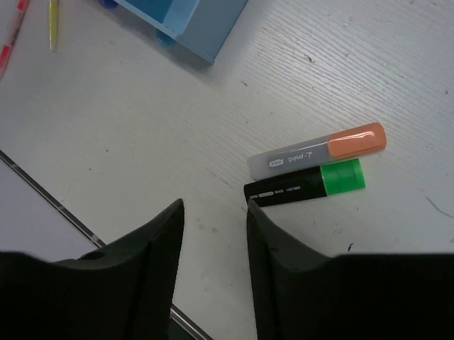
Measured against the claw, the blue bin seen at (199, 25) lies left.
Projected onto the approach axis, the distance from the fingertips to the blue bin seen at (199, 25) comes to 14.5 cm.
